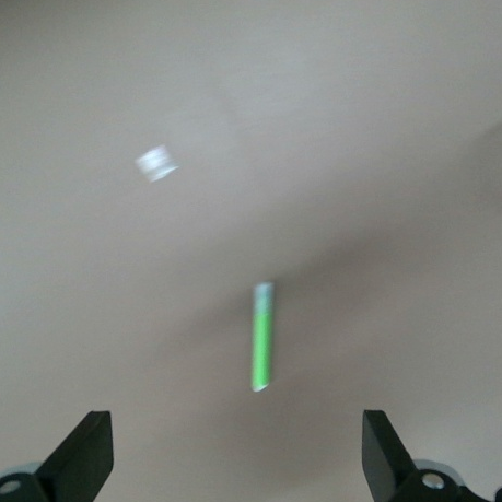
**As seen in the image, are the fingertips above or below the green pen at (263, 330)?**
Below

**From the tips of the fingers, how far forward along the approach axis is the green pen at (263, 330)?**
About 0.333 m

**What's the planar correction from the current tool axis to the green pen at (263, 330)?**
Right: 0.008 m, then down: 0.051 m

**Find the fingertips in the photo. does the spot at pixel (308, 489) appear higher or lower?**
Lower

